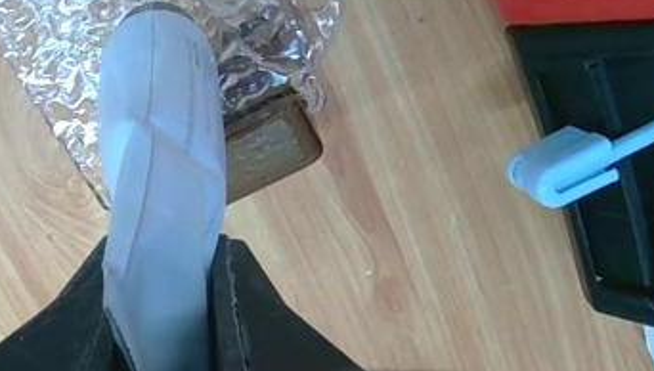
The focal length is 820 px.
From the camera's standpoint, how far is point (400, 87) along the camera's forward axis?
1.042 feet

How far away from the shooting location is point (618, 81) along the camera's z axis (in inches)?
11.08

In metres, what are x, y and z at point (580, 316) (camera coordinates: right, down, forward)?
(0.104, 0.055, 0.374)

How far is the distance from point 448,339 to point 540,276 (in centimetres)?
4.6

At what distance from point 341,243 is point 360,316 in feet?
0.121

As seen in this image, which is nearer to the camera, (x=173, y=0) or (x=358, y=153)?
(x=173, y=0)

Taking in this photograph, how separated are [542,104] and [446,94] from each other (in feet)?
0.136

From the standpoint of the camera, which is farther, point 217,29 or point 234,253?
point 217,29

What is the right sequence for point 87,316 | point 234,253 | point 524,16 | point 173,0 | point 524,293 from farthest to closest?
point 524,293 → point 524,16 → point 173,0 → point 234,253 → point 87,316

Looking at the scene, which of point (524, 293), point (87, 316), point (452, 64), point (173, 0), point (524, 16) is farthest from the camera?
point (524, 293)

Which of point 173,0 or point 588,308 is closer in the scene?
point 173,0

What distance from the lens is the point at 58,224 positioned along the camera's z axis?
1.059 ft

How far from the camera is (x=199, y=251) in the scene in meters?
0.121

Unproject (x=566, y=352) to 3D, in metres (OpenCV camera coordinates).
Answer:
(0.100, 0.072, 0.382)

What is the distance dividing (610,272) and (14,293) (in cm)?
23.3

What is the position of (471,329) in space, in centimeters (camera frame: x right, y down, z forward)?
(5.9, 6.1, 37.1)

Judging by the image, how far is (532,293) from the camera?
0.366m

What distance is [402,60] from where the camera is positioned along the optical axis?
313 millimetres

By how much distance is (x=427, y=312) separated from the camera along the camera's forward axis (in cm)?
36.4

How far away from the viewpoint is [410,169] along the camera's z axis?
1.093 feet

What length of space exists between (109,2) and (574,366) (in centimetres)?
26.7

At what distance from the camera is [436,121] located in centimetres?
32.6

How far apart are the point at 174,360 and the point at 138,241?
1.9cm
